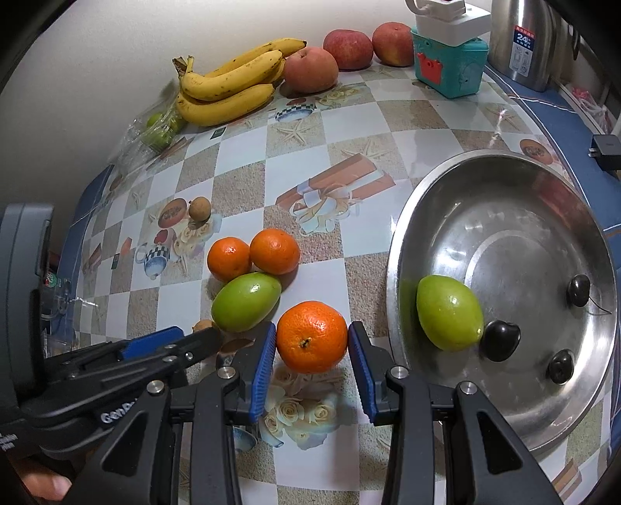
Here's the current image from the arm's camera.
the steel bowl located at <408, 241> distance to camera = 5.5 in
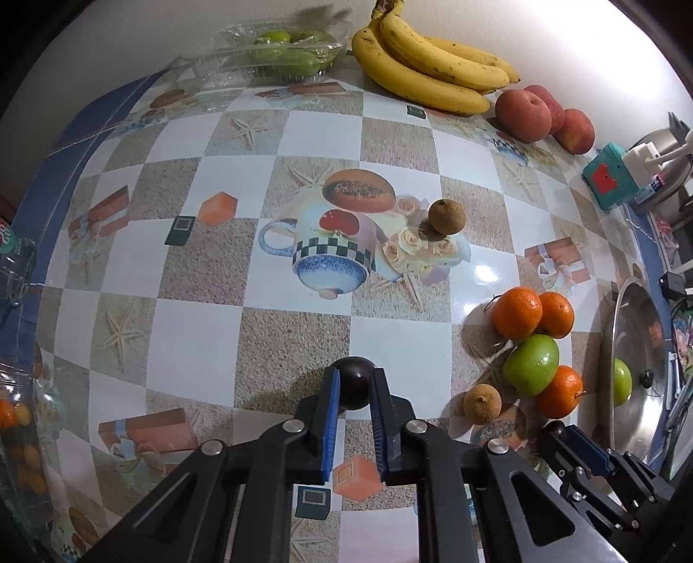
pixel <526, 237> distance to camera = 7.6 in
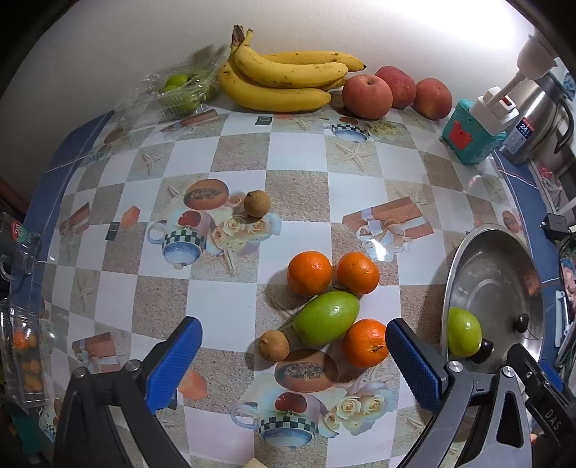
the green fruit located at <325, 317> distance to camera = 6.0 in
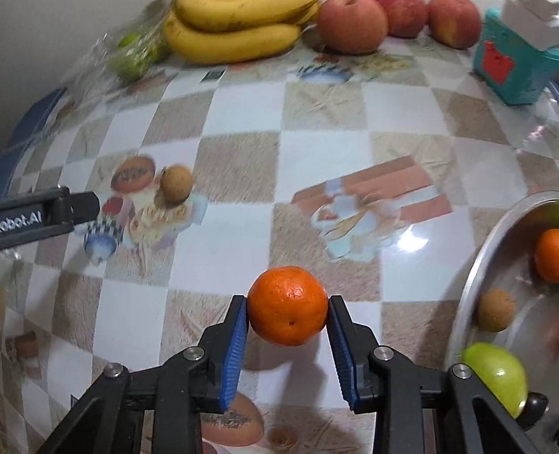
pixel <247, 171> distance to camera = 7.4 in
